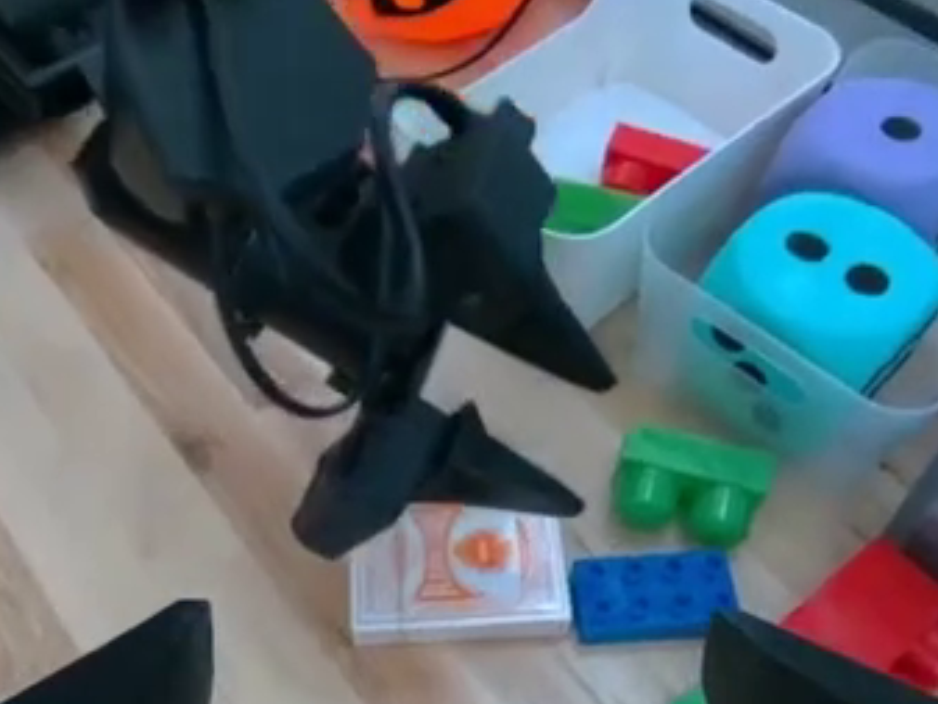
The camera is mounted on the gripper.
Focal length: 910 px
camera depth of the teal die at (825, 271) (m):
0.37
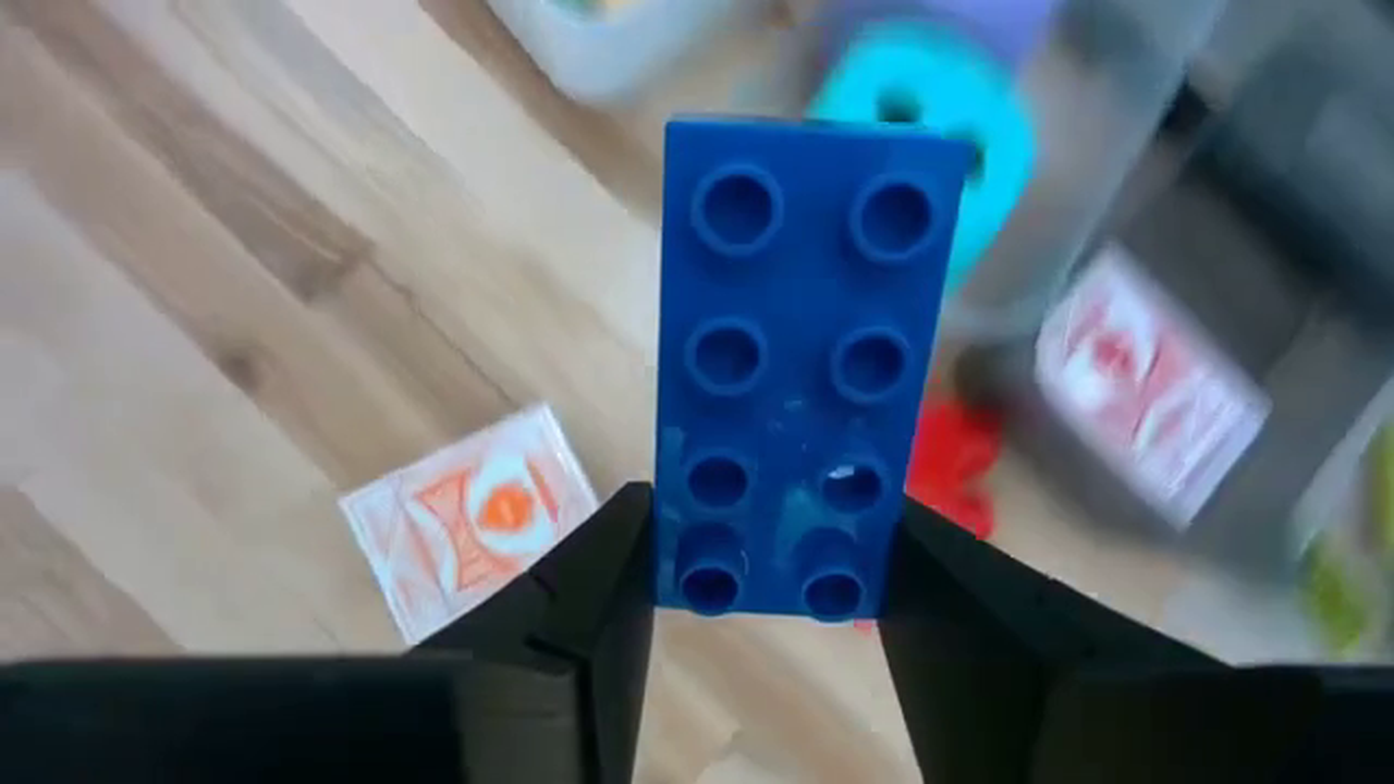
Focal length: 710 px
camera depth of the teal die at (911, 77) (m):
0.26
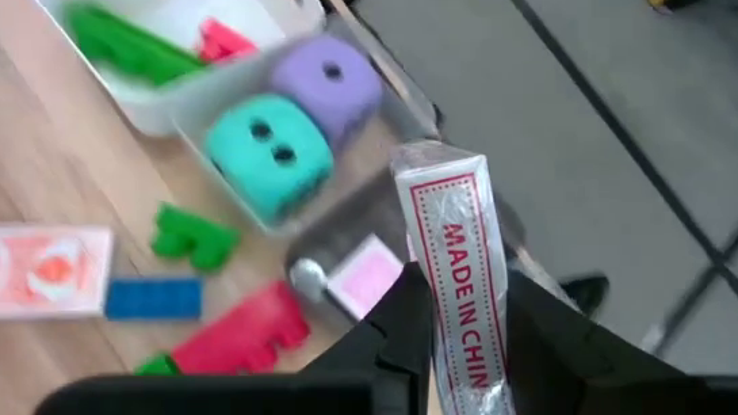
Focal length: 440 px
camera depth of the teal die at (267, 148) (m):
0.35
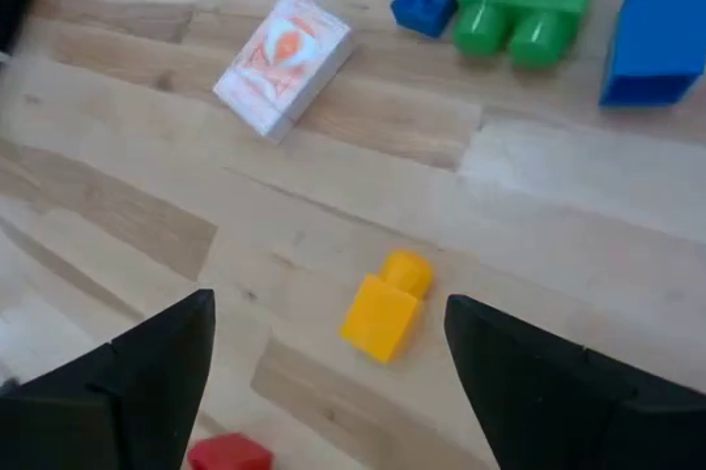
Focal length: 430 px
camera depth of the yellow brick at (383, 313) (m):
0.22
